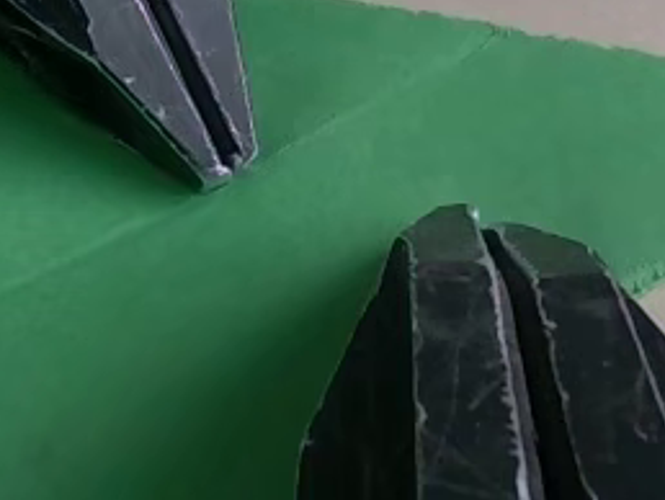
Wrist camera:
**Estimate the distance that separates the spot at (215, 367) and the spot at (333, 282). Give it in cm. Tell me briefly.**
About 1.4 centimetres, straight-line.

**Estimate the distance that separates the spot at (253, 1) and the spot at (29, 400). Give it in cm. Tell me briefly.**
About 5.5 centimetres, straight-line.

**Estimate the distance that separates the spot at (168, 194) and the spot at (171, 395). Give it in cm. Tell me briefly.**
About 2.3 centimetres, straight-line.

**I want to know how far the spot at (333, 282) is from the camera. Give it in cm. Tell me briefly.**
10.3 centimetres or so.

